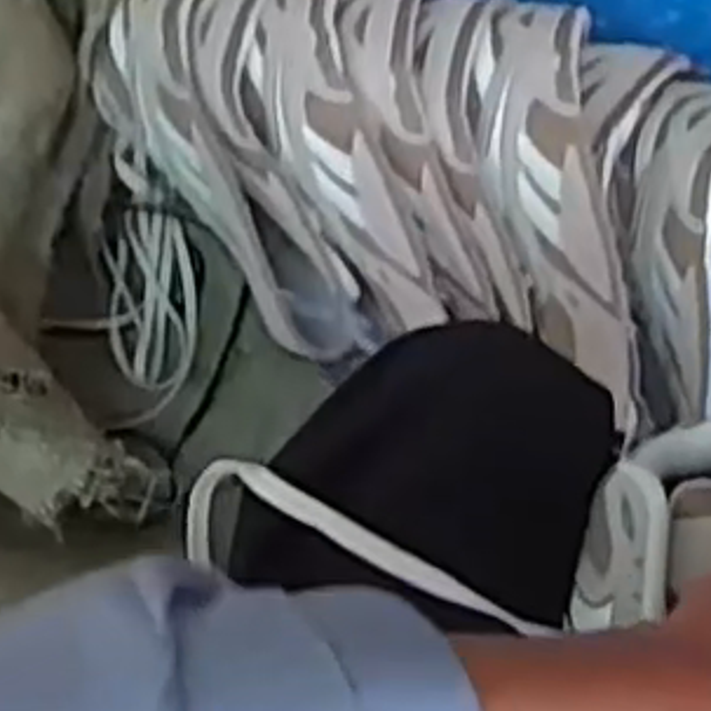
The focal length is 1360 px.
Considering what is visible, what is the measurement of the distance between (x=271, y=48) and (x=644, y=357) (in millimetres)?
272

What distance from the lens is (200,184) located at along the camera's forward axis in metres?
0.83

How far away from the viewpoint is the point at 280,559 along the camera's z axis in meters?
0.49

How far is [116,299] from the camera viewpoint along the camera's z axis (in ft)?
2.94

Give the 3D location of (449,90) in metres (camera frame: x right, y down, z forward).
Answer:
(0.052, -0.142, 0.759)

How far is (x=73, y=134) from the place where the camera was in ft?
2.84

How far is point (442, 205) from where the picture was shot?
768 mm

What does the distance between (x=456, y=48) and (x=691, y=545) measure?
0.40m

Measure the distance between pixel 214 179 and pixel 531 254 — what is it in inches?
7.29

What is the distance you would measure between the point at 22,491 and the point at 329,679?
0.46m

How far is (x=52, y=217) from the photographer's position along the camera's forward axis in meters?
0.84

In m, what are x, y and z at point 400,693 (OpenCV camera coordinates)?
(0.011, 0.081, 0.322)

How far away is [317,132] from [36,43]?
0.17 metres

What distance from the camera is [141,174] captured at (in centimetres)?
86.2

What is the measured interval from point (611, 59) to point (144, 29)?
26.4 centimetres

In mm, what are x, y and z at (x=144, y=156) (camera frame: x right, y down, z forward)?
(-125, -118, 856)

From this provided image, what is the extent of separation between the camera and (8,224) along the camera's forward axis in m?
0.82

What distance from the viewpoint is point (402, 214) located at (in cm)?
77.3
